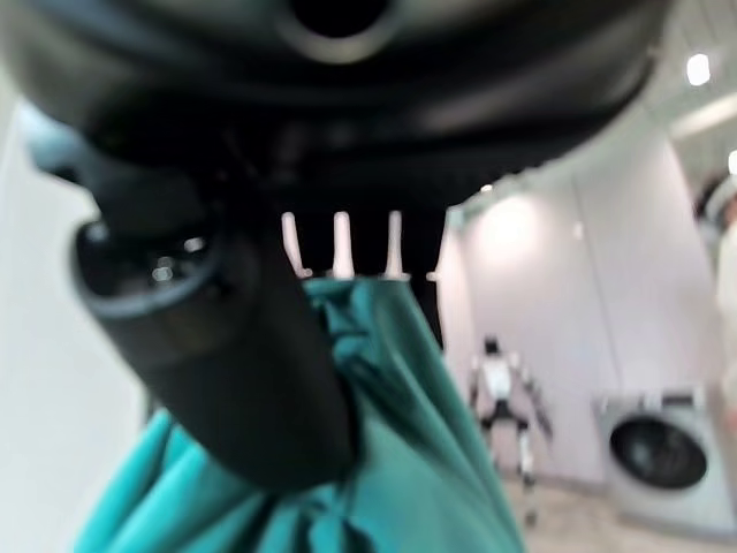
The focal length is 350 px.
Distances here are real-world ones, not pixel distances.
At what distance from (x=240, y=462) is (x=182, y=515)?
0.020 metres

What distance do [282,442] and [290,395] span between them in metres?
0.012

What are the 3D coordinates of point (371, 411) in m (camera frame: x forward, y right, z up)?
(0.098, 0.001, -0.035)

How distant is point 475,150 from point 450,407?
0.074m

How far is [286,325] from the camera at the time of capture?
0.237ft

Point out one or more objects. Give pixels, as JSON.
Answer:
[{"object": "washing machine", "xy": [656, 455]}]

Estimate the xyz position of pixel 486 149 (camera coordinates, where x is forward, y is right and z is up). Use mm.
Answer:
(66, 23, 26)

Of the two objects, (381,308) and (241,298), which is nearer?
(241,298)

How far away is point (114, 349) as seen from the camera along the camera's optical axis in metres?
0.068

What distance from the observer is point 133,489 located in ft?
0.293

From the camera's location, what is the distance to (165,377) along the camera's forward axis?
68mm

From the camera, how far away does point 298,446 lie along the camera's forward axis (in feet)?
0.268

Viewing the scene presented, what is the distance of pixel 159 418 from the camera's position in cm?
9.7

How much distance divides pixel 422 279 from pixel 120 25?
109 mm

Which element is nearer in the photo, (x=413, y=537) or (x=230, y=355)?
(x=230, y=355)

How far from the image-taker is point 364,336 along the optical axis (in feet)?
0.341

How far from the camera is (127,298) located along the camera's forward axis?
6.1 centimetres

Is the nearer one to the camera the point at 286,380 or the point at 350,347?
the point at 286,380
